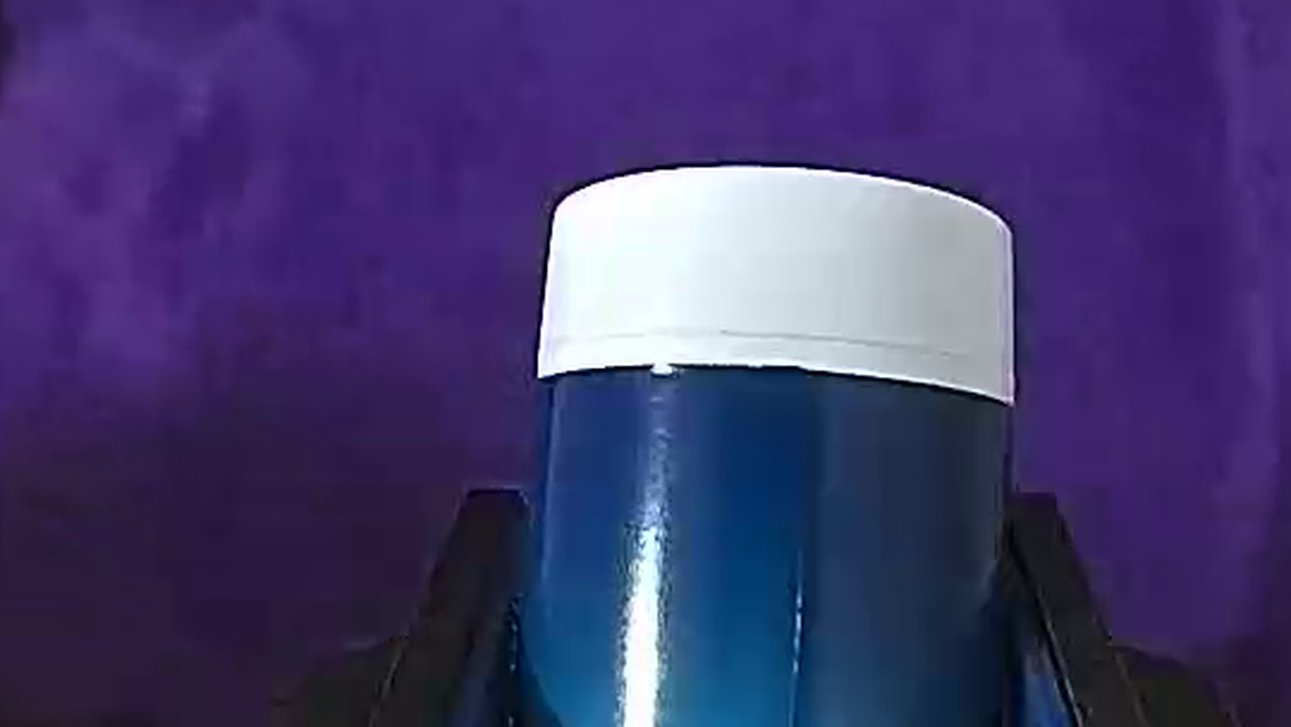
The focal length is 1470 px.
Question: Which side of the image would the white cap at 842,273 move toward on its way to the purple towel at 111,350, the left or the right?
Answer: Left.

Question: Compared with the white cap at 842,273, is the purple towel at 111,350 closer to the camera or farther from it?
Answer: Farther.

Question: At a 0.03m opening, is the white cap at 842,273 narrow enough for the gripper fingers?
Answer: Yep.

